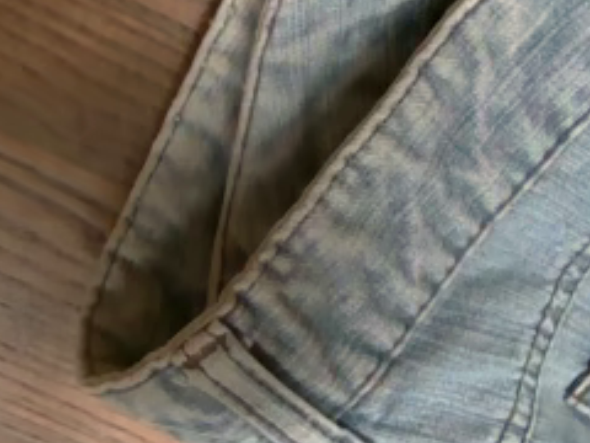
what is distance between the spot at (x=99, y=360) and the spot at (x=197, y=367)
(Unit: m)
0.028

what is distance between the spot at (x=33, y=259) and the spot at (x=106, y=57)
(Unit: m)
0.053

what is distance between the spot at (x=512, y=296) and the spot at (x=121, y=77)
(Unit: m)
0.109

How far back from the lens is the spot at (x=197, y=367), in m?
0.196

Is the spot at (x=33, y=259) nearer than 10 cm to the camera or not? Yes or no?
No.

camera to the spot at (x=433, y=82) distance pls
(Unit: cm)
18.3

